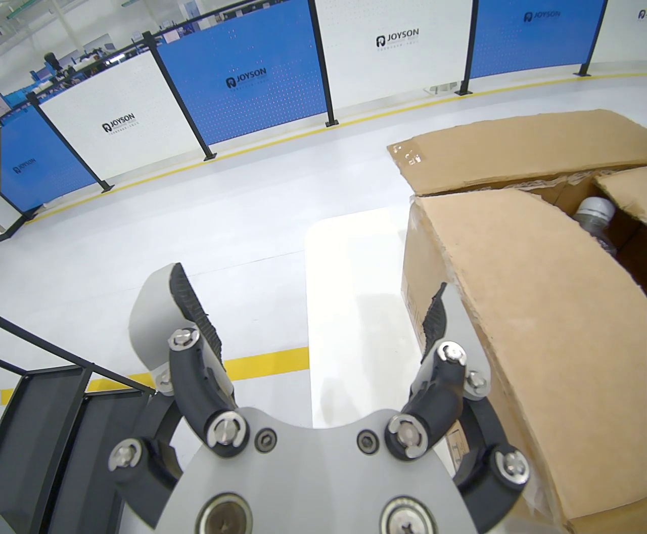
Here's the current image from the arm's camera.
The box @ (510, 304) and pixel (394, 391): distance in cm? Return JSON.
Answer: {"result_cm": 17}
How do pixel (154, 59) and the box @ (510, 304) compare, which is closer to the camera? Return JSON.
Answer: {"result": "box @ (510, 304)"}
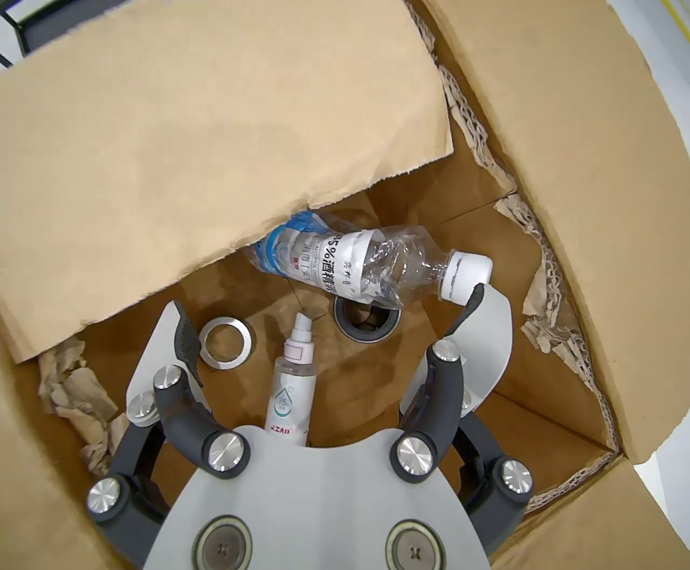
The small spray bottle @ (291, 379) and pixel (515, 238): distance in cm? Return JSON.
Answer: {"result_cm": 18}
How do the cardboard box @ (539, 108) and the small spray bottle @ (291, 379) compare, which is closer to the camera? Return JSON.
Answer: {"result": "cardboard box"}
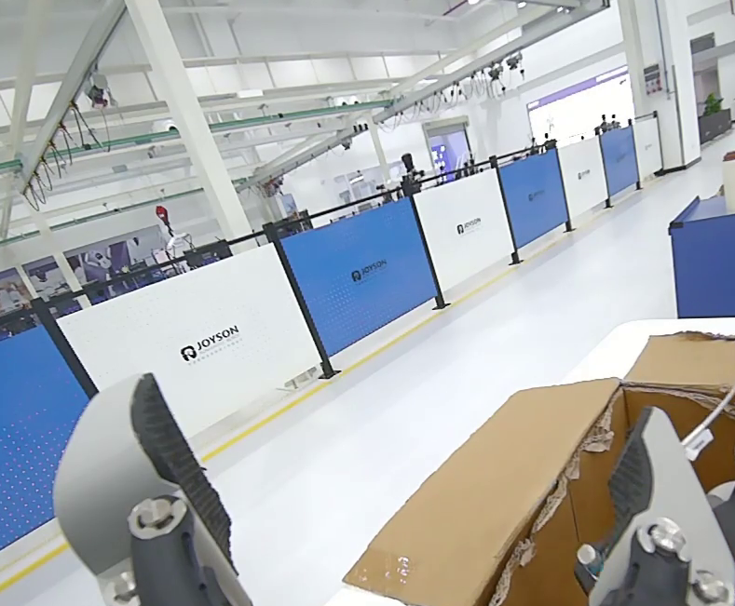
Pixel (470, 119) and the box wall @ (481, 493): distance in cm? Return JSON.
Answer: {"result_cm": 931}
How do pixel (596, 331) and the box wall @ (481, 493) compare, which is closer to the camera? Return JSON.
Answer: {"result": "box wall @ (481, 493)"}
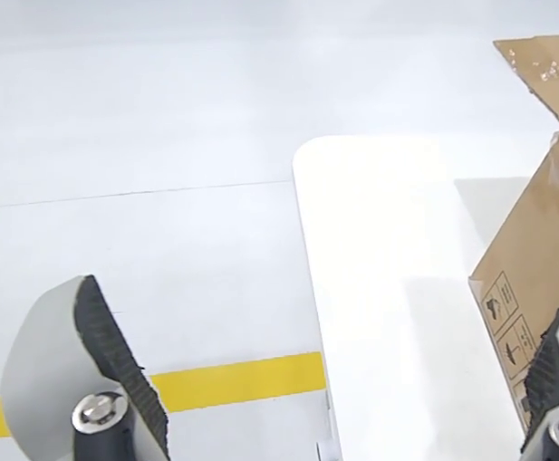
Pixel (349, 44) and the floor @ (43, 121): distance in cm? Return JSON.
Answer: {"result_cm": 124}
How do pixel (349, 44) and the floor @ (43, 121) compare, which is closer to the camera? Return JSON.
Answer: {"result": "floor @ (43, 121)"}
